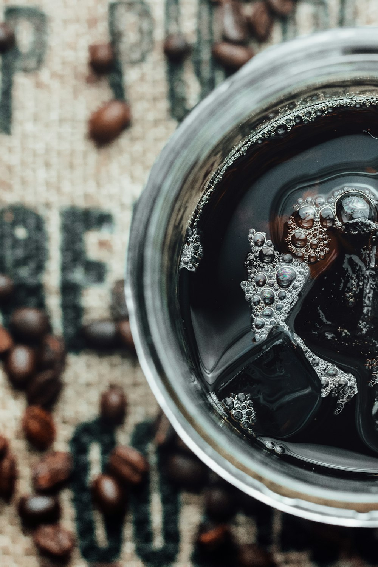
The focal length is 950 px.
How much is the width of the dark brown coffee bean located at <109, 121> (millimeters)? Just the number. 8
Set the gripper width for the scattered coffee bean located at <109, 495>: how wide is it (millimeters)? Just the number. 7
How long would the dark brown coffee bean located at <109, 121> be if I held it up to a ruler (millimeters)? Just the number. 11
